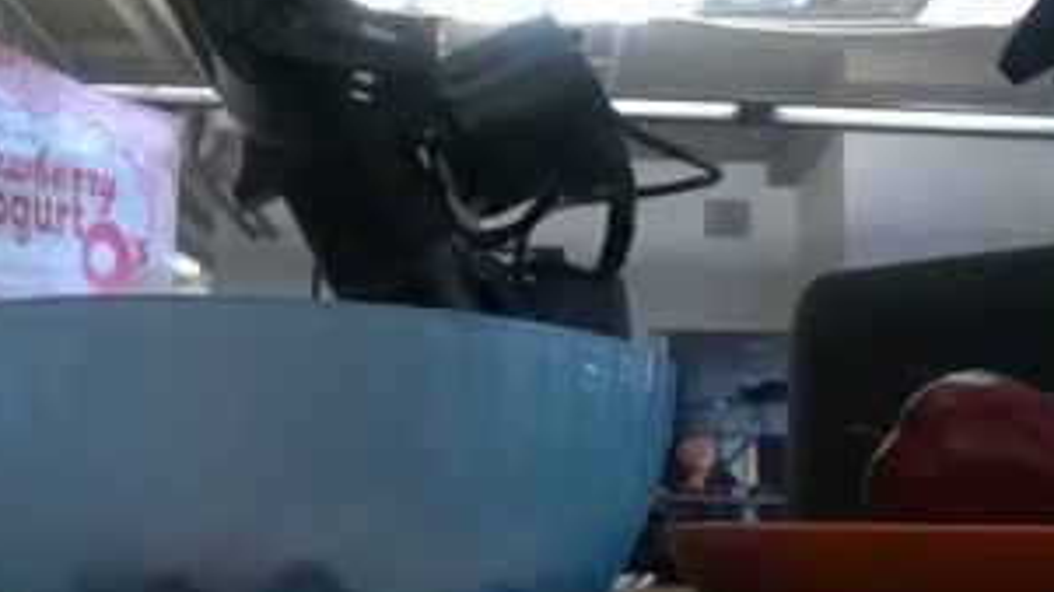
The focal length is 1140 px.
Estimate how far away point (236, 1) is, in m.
0.425
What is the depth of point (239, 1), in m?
0.425
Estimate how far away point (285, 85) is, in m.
0.431
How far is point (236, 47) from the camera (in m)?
0.424
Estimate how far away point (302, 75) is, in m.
0.430
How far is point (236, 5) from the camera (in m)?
0.425
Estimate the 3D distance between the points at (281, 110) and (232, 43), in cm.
2.9
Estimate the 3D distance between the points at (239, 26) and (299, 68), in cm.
2.9
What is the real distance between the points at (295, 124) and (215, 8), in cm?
5.1
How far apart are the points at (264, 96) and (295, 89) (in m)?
0.013
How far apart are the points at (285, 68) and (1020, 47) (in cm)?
26.0
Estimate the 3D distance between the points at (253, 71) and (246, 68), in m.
0.003
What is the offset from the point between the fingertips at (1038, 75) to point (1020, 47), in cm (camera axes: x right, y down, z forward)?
-2.3, 0.2, -3.9
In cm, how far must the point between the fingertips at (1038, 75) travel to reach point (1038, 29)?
4.9
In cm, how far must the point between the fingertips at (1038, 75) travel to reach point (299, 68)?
27.5
